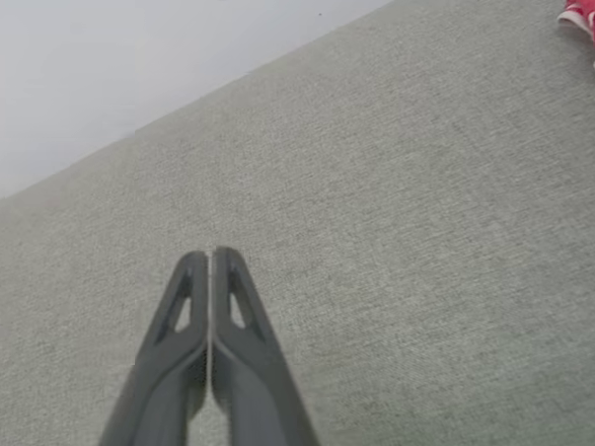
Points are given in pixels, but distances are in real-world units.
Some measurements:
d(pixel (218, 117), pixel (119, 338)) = 0.186 metres
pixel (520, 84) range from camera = 0.262 metres
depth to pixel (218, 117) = 0.365 metres
